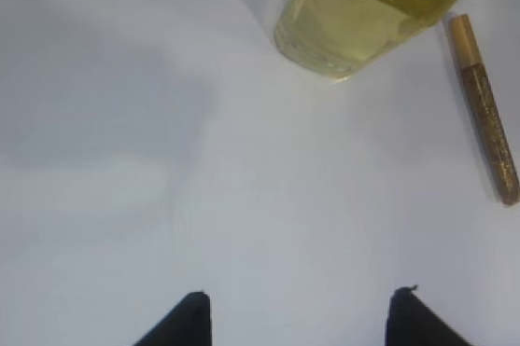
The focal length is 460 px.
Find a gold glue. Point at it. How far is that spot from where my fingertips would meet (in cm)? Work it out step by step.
Where the fingertips would meet: pixel (300, 323), depth ≈ 12.0 cm
Gold glue: pixel (486, 109), depth ≈ 30.2 cm
Ahead = object depth - fingertip depth = 30.2 - 12.0 = 18.2 cm
Right of the fingertips ≈ 12.5 cm
Down from the fingertips ≈ -9.2 cm
Total distance = √(ahead² + right² + down²) = √(18.2² + 12.5² + (-9.2)²) = 23.9 cm
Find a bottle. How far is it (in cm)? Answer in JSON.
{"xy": [352, 25], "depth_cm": 19.3}
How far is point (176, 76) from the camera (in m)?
0.272
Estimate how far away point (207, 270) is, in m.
0.286
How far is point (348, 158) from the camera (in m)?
0.297
